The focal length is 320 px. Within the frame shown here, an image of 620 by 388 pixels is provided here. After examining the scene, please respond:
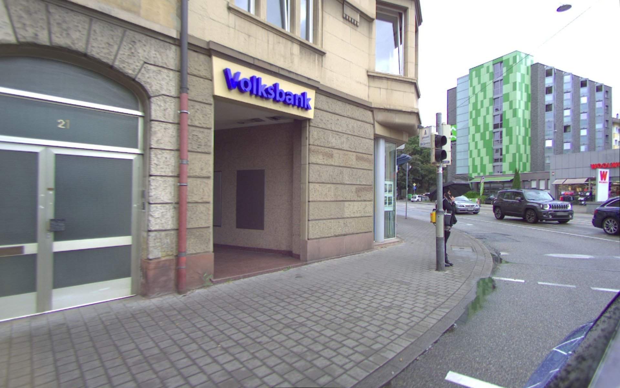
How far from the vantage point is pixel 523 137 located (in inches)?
1912

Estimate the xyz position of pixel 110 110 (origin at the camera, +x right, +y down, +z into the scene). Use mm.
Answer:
(-2748, -1080, 4520)

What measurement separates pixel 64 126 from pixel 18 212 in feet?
3.69

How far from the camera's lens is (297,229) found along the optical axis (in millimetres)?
7032

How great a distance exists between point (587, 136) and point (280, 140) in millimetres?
67031

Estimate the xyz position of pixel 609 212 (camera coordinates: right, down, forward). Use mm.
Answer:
(10990, 778, 11595)

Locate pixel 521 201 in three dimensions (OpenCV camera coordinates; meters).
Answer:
(11.20, 0.58, 16.66)

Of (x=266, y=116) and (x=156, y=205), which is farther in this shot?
(x=266, y=116)

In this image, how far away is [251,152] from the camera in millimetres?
7925

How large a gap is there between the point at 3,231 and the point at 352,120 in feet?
21.4

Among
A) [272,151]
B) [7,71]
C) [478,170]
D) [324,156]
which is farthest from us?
[478,170]

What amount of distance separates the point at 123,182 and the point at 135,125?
83cm

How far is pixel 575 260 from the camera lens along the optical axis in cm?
729

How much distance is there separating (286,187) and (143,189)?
3340mm

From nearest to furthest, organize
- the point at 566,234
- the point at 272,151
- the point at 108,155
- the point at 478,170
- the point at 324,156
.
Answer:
the point at 108,155 → the point at 324,156 → the point at 272,151 → the point at 566,234 → the point at 478,170

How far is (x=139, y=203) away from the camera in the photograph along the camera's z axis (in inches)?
188

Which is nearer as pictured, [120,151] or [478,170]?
[120,151]

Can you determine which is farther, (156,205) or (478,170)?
(478,170)

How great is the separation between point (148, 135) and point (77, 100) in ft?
3.02

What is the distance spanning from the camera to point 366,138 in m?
8.12

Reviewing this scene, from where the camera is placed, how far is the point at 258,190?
306 inches

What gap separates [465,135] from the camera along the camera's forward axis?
56.7m

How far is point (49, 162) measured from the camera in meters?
4.08
